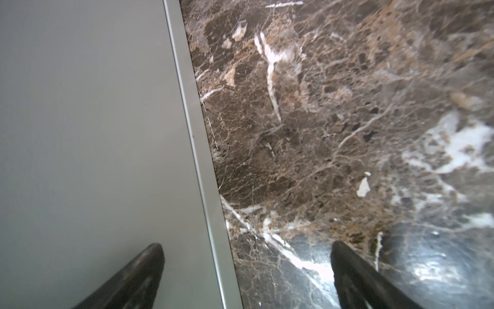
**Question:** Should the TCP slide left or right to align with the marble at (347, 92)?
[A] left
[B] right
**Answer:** B

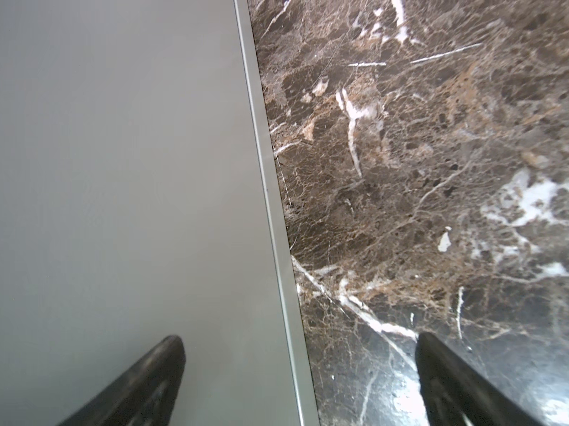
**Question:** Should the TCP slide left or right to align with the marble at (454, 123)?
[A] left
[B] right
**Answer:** B

